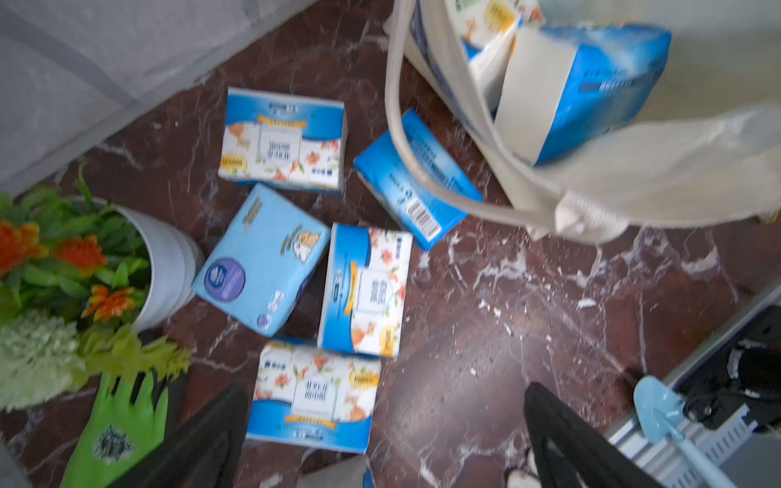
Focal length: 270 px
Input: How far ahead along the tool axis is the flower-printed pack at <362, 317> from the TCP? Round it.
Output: ~17cm.
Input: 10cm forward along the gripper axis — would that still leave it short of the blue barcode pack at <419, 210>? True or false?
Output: True.
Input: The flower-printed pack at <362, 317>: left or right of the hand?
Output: Left.
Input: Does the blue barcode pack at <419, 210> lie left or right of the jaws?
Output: Right.
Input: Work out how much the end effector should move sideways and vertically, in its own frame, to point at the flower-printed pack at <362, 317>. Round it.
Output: Left: 3cm; down: 12cm.
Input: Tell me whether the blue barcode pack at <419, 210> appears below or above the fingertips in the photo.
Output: Above.
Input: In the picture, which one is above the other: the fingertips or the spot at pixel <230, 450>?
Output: The fingertips.
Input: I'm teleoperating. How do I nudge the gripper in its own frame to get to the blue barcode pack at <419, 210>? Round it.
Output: Right: 3cm; down: 2cm; forward: 23cm.
